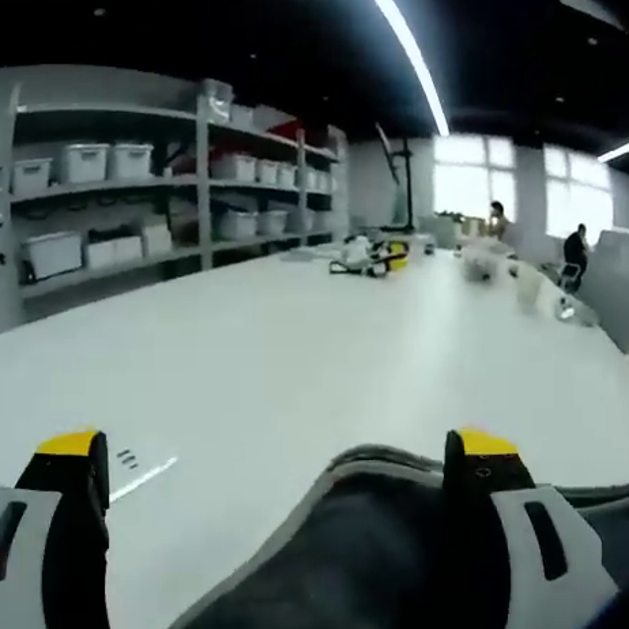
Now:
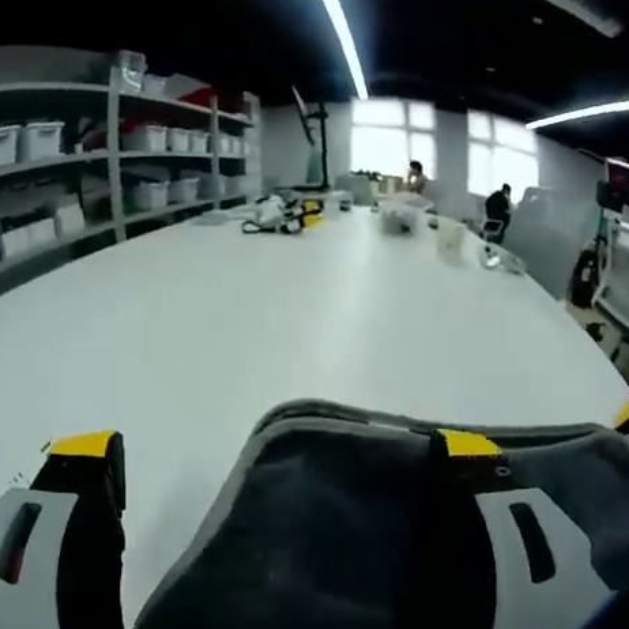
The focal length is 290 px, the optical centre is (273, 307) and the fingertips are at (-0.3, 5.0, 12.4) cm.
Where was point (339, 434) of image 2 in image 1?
[402, 481]
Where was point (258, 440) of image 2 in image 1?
[327, 480]
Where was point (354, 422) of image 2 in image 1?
[417, 470]
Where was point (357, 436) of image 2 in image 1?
[413, 482]
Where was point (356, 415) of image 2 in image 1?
[419, 464]
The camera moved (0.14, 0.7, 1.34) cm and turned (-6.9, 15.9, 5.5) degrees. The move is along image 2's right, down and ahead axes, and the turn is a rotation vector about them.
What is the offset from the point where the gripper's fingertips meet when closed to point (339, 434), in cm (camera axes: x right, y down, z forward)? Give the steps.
In image 1: (402, 481)
Lens distortion: too large to triangulate
Depth by eye ≈ 16.1 cm
Right of the camera ≈ 4.0 cm
Down from the camera ≈ 7.7 cm
Offset = (right, down, depth) − fingertips = (4.0, 7.7, 16.1) − (-0.3, 5.0, 12.4) = (4.3, 2.7, 3.7) cm
Between the fingers? no
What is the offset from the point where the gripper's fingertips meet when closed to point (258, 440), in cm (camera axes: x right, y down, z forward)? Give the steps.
In image 1: (327, 480)
Lens distortion: too large to triangulate
Depth by eye ≈ 15.8 cm
Right of the camera ≈ -0.9 cm
Down from the camera ≈ 7.8 cm
Offset = (right, down, depth) − fingertips = (-0.9, 7.8, 15.8) − (-0.3, 5.0, 12.4) = (-0.6, 2.8, 3.4) cm
Between the fingers? no
